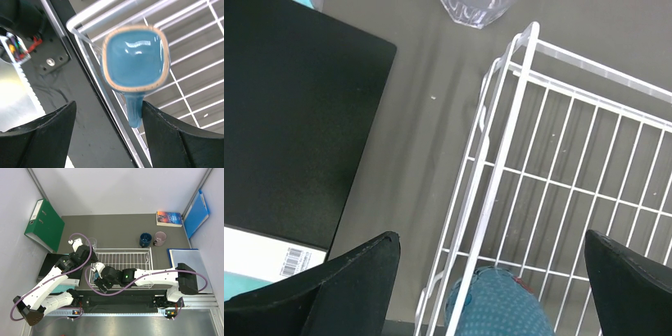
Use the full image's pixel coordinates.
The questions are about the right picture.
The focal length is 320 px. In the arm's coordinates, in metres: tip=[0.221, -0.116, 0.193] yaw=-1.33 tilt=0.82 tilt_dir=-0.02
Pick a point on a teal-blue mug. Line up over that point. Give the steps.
Teal-blue mug: pixel (504, 333)
Going straight down, the gripper lands at: (444, 201)
Offset right in the image ≈ 0.022 m
Offset up in the image ≈ -0.074 m
Image right, in the arm's axes = (cos(yaw), sin(yaw)) = (cos(-1.33), sin(-1.33)) = (0.238, -0.971)
Image up, in the arm's axes = (-sin(yaw), cos(yaw)) = (0.971, 0.238)
Move = offset right × image right + offset up × image up = 0.022 × (0.238, -0.971) + (-0.074) × (0.971, 0.238) = (-0.067, -0.039) m
Target = tip + move = (0.221, -0.116) + (-0.067, -0.039) = (0.154, -0.155) m
Distance to move = √((-0.067)² + (-0.039)²) = 0.078 m
Lined up already (within 0.02 m)? 0.078 ≥ 0.02, so no
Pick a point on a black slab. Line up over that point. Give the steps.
Black slab: pixel (287, 123)
Going straight down, the gripper lands at: (444, 201)
Offset right in the image ≈ -0.137 m
Offset up in the image ≈ 0.073 m
Image right, in the arm's axes = (cos(yaw), sin(yaw)) = (cos(-1.33), sin(-1.33)) = (0.238, -0.971)
Image up, in the arm's axes = (-sin(yaw), cos(yaw)) = (0.971, 0.238)
Move = offset right × image right + offset up × image up = -0.137 × (0.238, -0.971) + 0.073 × (0.971, 0.238) = (0.038, 0.150) m
Target = tip + move = (0.221, -0.116) + (0.038, 0.150) = (0.259, 0.034) m
Distance to move = √(0.038² + 0.150²) = 0.155 m
Lined up already (within 0.02 m)? 0.155 ≥ 0.02, so no
